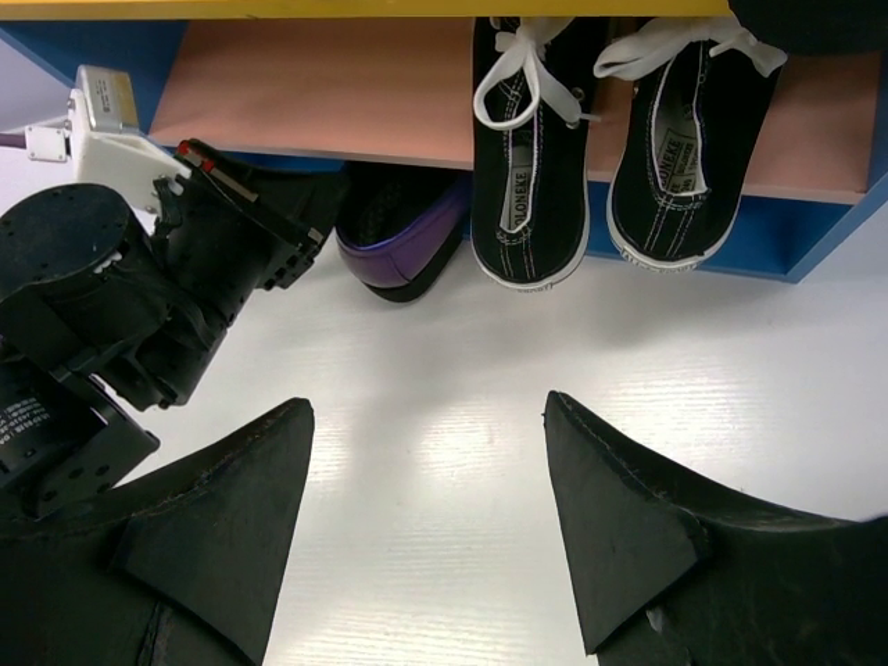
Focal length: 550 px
Compared with the jaws, the white shoelace at (633, 56) is off to the right.
The axial distance from the jaws to the white shoelace at (633, 56) is 0.165 metres.
Measured from the fingertips, the purple shoe is 0.278 metres away.
Compared with the fingertips, the sneaker at (534, 82) sits off to the side by 0.047 metres to the right.
